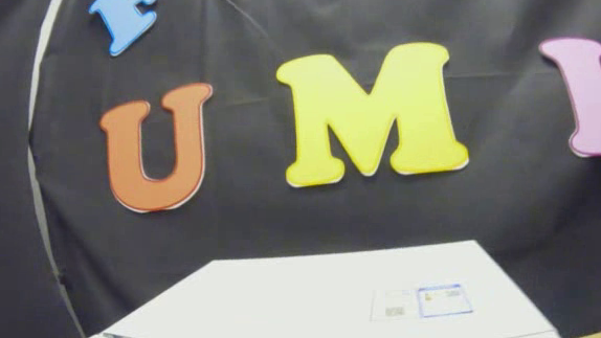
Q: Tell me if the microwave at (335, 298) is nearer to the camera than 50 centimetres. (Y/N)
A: Y
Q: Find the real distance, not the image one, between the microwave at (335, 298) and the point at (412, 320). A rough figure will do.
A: 9 centimetres
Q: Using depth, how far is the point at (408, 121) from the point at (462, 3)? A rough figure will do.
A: 35 centimetres
